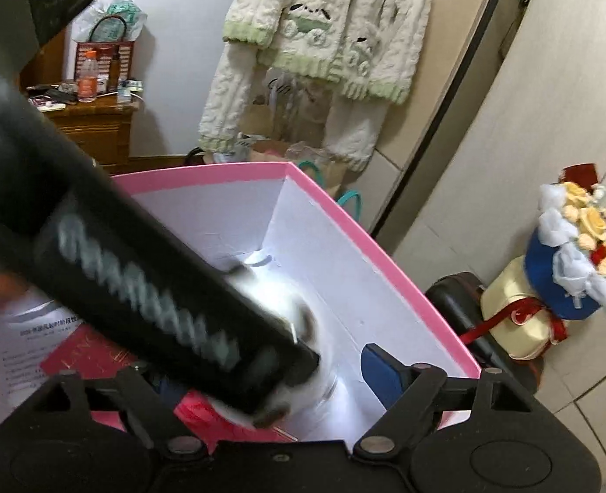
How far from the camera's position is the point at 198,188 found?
0.21 meters

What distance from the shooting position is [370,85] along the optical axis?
2.808 feet

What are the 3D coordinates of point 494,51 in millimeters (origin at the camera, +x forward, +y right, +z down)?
(777, 622, -639)

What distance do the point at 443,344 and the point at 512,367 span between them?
54.2 centimetres

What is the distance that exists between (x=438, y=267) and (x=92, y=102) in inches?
45.59

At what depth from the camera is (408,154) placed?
1002mm

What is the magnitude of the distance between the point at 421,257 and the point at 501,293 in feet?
1.17

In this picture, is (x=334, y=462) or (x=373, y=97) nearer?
(x=334, y=462)

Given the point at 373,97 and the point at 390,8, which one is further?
the point at 373,97

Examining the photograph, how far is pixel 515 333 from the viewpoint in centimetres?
51.9

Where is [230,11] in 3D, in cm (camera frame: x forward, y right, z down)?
(63.1, -16.2, -58.1)

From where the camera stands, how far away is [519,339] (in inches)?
20.29

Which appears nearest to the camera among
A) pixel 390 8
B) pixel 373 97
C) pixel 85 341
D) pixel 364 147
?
pixel 85 341

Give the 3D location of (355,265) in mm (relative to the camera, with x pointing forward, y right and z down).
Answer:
(212, 34, 12)

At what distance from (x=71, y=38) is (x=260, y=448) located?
144.2cm

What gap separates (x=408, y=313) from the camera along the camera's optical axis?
181mm

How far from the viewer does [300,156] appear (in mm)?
1036

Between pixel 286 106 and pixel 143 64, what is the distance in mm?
648

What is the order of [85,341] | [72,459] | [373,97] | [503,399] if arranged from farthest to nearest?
[373,97] > [85,341] > [503,399] > [72,459]

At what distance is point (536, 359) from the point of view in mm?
574

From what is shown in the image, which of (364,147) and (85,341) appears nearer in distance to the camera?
(85,341)

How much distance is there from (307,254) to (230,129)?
742mm

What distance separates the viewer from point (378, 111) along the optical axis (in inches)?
38.93
